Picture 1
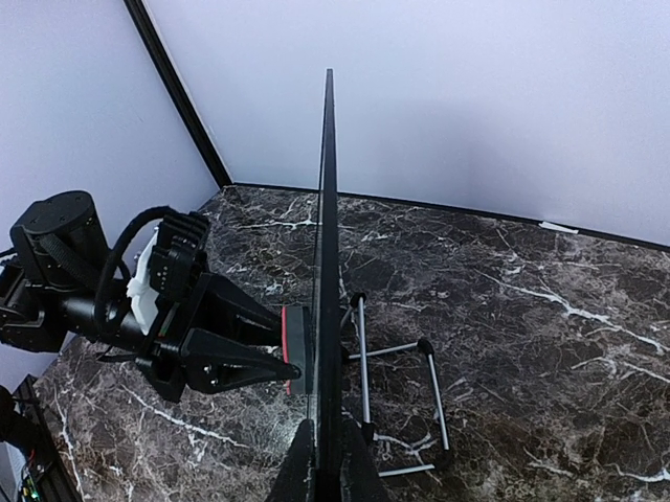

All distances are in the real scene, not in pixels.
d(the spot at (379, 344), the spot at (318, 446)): 37 cm.
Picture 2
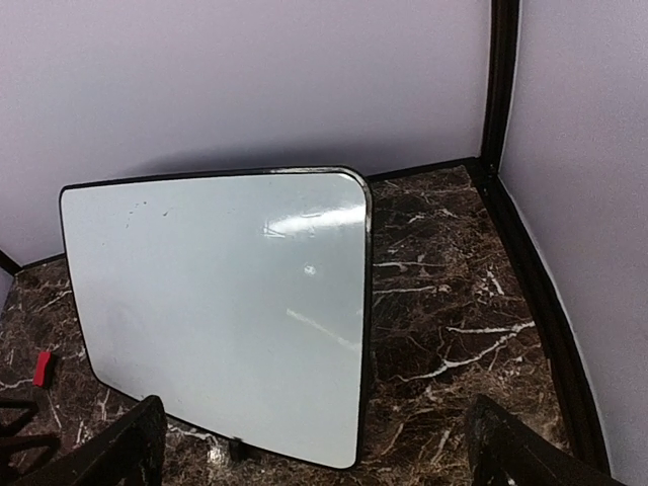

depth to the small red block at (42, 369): 47 cm.
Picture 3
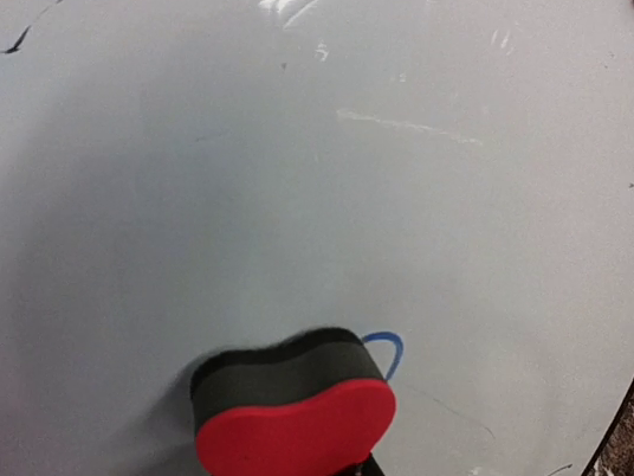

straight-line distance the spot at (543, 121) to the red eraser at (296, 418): 8 cm.
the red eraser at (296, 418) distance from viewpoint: 7 cm.
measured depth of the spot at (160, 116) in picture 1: 79 cm.
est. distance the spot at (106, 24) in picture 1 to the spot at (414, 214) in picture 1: 80 cm.
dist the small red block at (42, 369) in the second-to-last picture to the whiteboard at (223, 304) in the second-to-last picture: 48 cm.
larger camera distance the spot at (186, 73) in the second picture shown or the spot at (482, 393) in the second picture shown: The spot at (186, 73) in the second picture shown.
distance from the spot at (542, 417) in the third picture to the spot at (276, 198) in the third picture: 13 cm.
